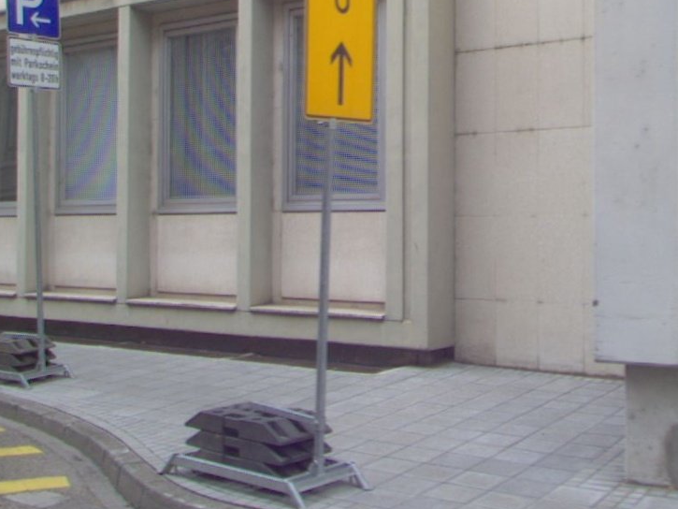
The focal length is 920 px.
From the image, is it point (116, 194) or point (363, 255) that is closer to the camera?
point (363, 255)

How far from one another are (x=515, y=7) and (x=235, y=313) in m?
4.36

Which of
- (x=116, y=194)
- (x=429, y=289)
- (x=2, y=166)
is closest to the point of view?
(x=429, y=289)

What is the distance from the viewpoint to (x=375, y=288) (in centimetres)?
962

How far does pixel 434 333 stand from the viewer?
890cm

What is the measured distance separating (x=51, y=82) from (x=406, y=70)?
339 centimetres

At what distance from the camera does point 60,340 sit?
1157 centimetres

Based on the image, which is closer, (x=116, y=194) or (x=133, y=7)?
(x=133, y=7)

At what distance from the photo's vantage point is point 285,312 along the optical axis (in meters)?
9.85

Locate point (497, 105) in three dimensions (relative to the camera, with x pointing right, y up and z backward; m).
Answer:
(1.58, 1.42, -8.97)

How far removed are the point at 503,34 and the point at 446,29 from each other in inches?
22.1

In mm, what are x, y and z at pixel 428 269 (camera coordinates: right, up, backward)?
(872, -134, -8847)

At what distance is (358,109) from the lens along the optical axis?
5146 millimetres

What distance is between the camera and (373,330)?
30.2 feet

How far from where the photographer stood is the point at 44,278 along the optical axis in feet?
41.3

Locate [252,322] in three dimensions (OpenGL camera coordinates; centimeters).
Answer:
(-94, -70, -1013)

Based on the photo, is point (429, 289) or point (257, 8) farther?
point (257, 8)

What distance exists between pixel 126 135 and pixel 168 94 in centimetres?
70

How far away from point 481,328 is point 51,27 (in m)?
5.00

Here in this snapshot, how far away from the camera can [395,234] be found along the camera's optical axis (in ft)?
29.7

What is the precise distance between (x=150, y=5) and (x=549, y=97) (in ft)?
17.1

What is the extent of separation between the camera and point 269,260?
407 inches

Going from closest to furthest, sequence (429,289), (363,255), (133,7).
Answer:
(429,289) < (363,255) < (133,7)
